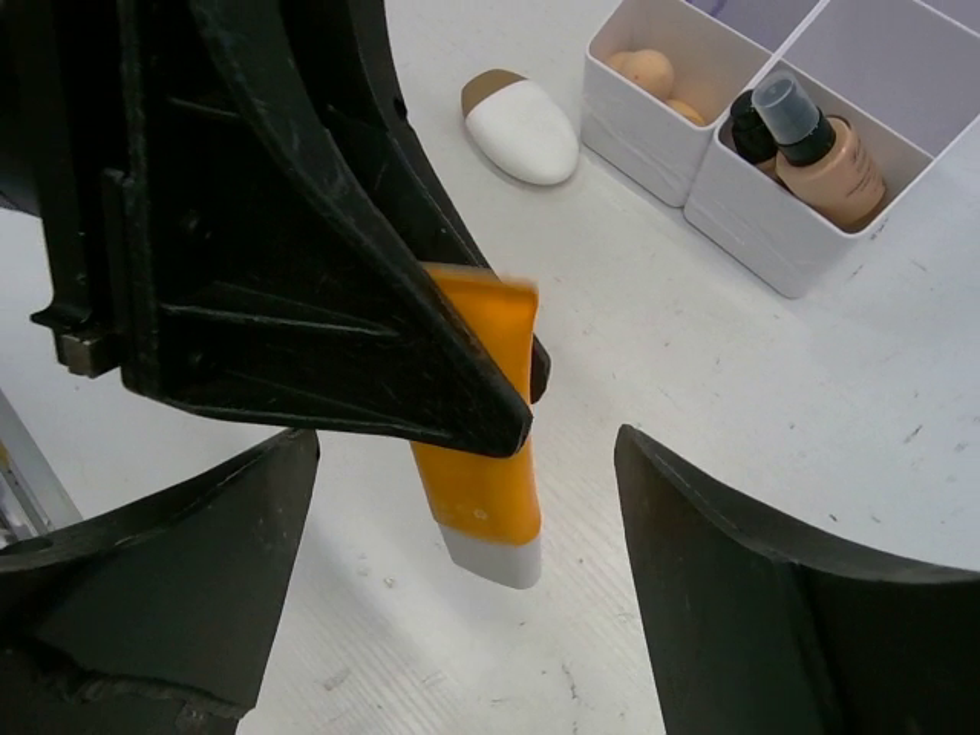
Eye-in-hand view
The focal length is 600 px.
If the image's left-right axis were kept as is, which side of the beige bottle seen at 827,161 would the orange tube seen at 483,461 be on: left or right?
Answer:
left
At a constant speed, which of the orange tube seen at 483,461 or the beige bottle seen at 827,161 would the camera reach sooner if heading straight for it?
Answer:
the orange tube
In a pixel editor, which arrow, left or right, would you hold to drag a marker placed on the beige bottle seen at 827,161 over to the orange tube seen at 483,461?
Answer:
left
